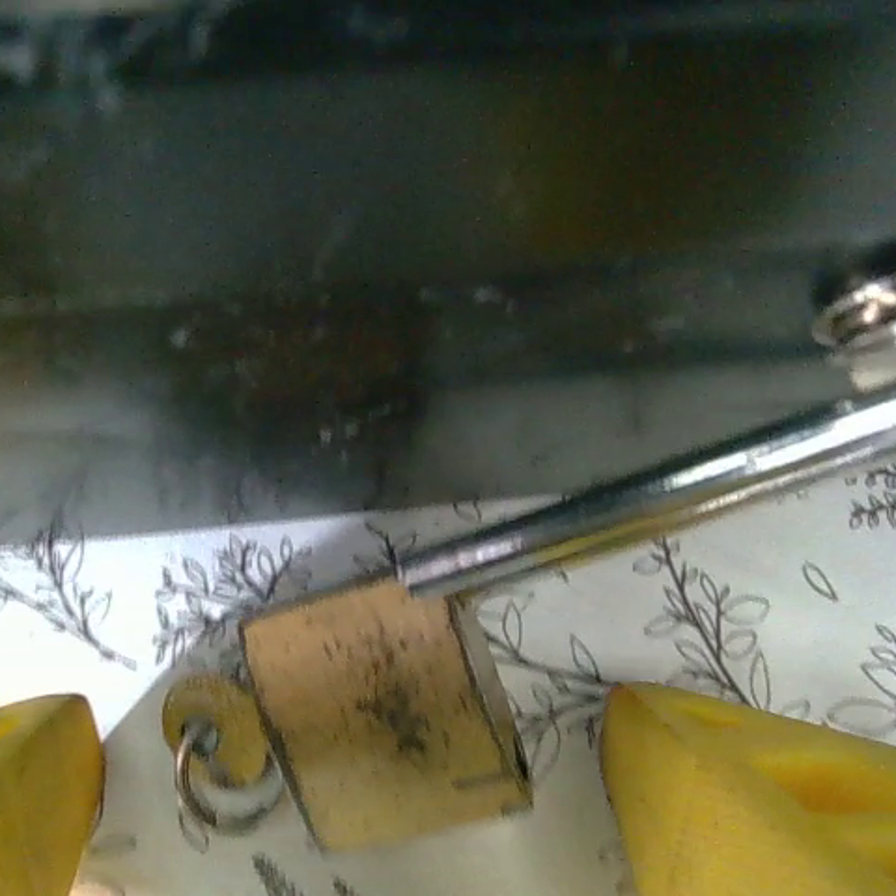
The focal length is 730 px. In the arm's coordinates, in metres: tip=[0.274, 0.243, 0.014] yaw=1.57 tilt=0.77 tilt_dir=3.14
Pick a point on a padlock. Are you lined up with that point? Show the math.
Padlock: pixel (381, 710)
Where the gripper would land, going straight down: (348, 725)
Gap right in the image ≈ 0.004 m
Gap up in the image ≈ 0.002 m
Image right, in the arm's axes = (cos(yaw), sin(yaw)) = (cos(1.57), sin(1.57)) = (0.001, 1.000)
Image up, in the arm's axes = (-sin(yaw), cos(yaw)) = (-1.000, 0.001)
Move = gap right · image right + gap up · image up = 0.004 · (0.001, 1.000) + 0.002 · (-1.000, 0.001) = (-0.002, 0.004) m
Target = tip + move = (0.274, 0.243) + (-0.002, 0.004) = (0.272, 0.247) m
Length of the move = √((-0.002)² + 0.004²) = 0.004 m
Lined up (within 0.02 m)? 0.004 < 0.02, so yes
